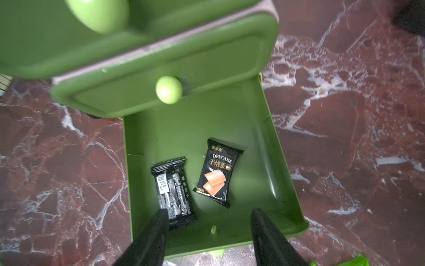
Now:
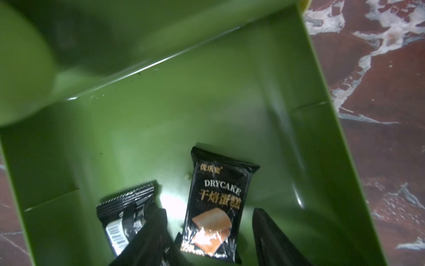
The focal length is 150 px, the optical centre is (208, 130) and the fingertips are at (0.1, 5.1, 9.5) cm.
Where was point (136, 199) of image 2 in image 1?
[174, 164]
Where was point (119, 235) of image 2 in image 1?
[164, 181]
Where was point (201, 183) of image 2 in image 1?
[211, 155]
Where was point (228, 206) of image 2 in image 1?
[224, 169]
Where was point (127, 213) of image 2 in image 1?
[168, 170]
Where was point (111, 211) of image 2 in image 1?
[159, 169]
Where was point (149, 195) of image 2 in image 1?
[181, 163]
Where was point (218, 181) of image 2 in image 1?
[220, 156]
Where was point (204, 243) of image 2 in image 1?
[209, 188]
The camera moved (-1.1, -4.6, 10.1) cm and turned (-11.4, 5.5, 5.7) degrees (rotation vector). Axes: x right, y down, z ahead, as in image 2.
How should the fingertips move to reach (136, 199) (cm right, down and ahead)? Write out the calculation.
Match in image 1: (174, 164)
Lens distortion: small
Corrected for the turn = (174, 164) rotated by (11.4, -5.5, -5.7) degrees = (162, 138)
Shift in y = 138 - 199 = -61 px
Pixels from centre = 138 - 130 = 8 px
Depth = (focal length · move down - pixels from centre · move ahead) / shift = (150 · (-4.6) - 8 · 10.1) / (-61) = (-690 - 80.8) / (-61) = -770.8 / (-61) = 12.6 cm
Right of the camera ≈ -6.1 cm
Down from the camera ≈ 5.4 cm
Offset = (right, down, depth) - fingertips = (-6.1, 5.4, 12.6) - (0.1, 5.1, 9.5) = (-6.2, 0.3, 3.1) cm
Would closing now pinch that exact spot? no
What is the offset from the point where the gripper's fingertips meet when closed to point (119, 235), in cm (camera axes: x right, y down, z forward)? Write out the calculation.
Match in image 1: (164, 181)
Lens distortion: small
Corrected for the turn = (164, 181) rotated by (11.4, -5.5, -5.7) degrees = (154, 155)
Shift in y = 155 - 235 = -80 px
Pixels from centre = 155 - 130 = 25 px
Depth = (focal length · move down - pixels from centre · move ahead) / shift = (150 · (-4.6) - 25 · 10.1) / (-80) = (-690 - 252.5) / (-80) = -942.5 / (-80) = 11.8 cm
Right of the camera ≈ -7.1 cm
Down from the camera ≈ 7.7 cm
Offset = (right, down, depth) - fingertips = (-7.1, 7.7, 11.8) - (0.1, 5.1, 9.5) = (-7.2, 2.6, 2.3) cm
Would closing now pinch that exact spot? no
